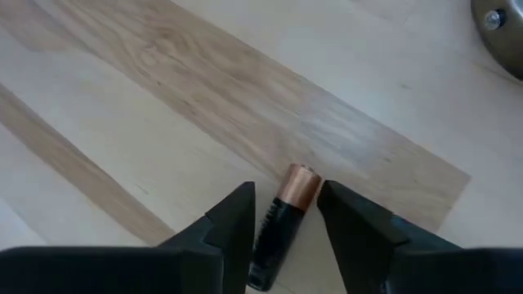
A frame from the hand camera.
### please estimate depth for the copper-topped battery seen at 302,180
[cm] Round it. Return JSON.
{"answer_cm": 10}

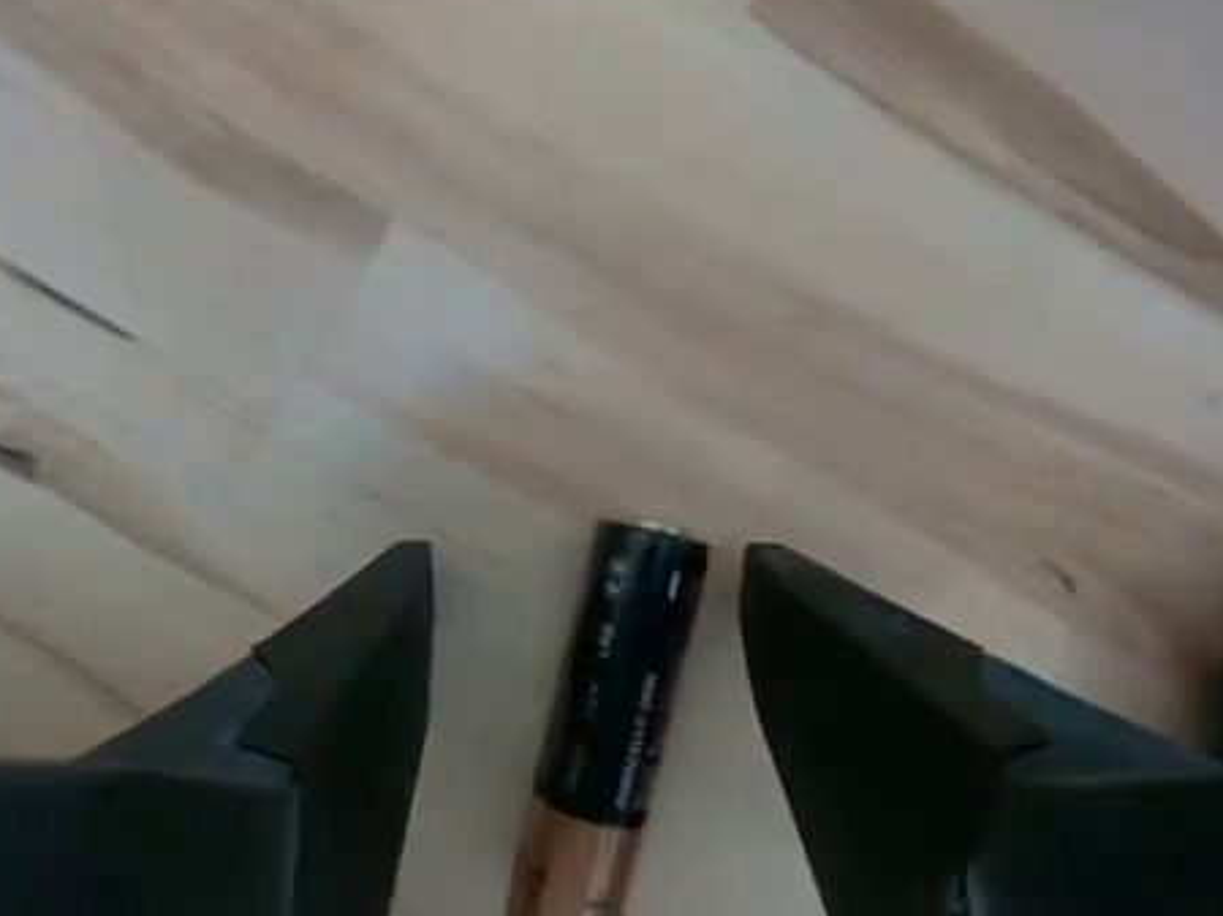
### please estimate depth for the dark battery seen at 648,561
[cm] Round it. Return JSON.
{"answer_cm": 10}

